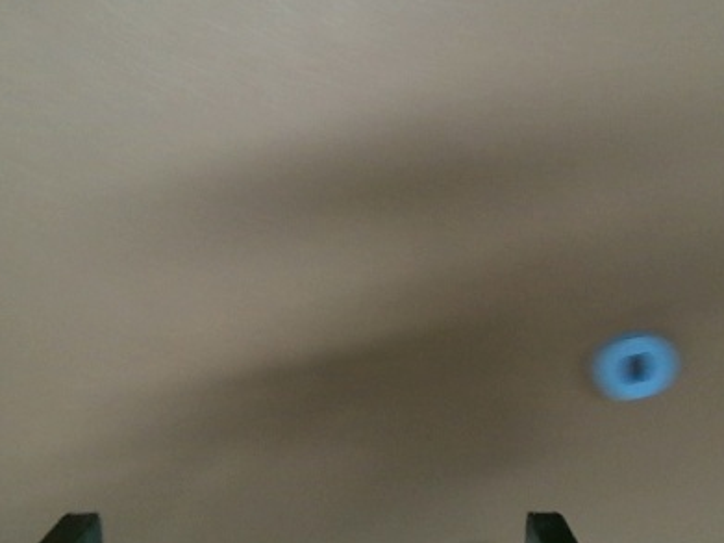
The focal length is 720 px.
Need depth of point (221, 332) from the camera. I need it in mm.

258

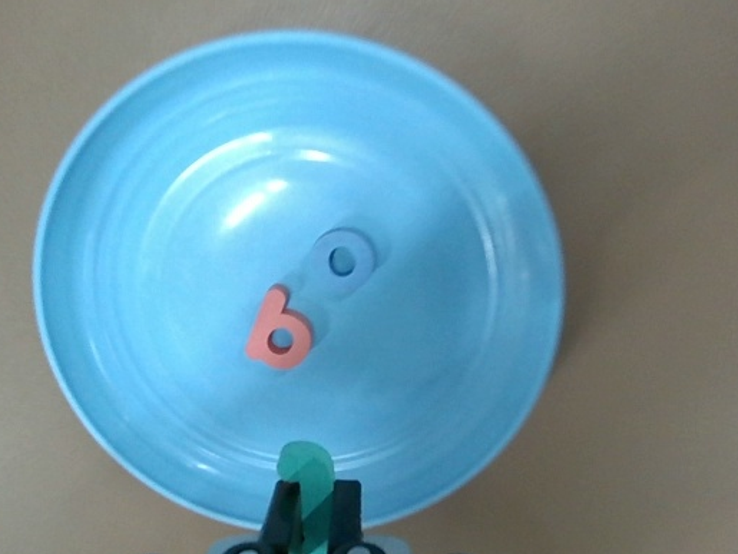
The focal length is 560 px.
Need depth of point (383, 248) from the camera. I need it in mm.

222

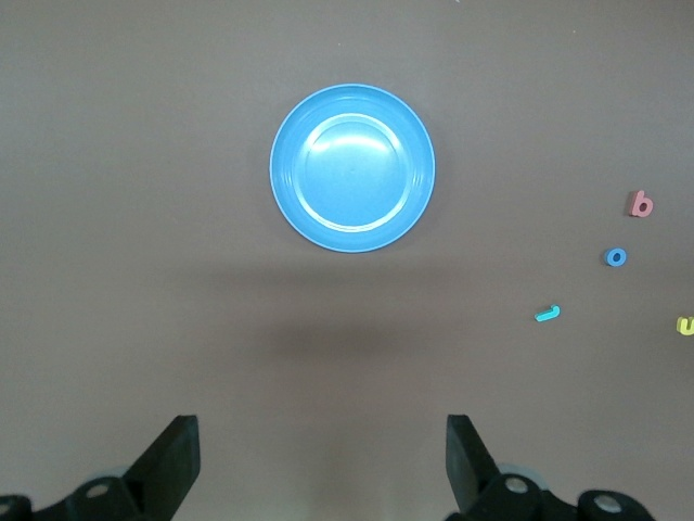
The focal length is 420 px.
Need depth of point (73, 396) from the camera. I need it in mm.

575

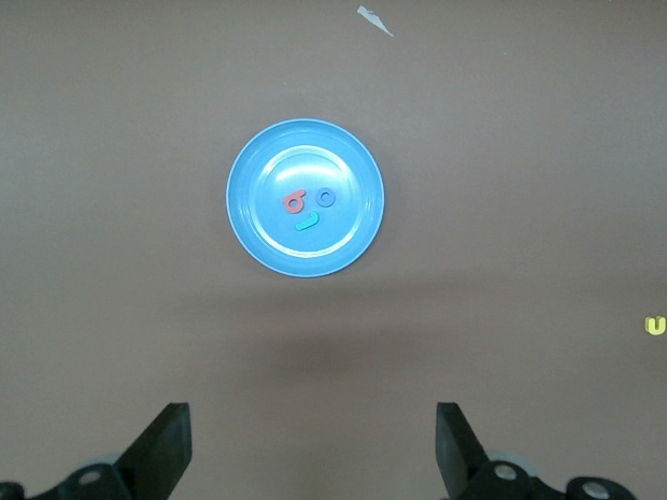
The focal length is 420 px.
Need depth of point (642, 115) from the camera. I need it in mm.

528

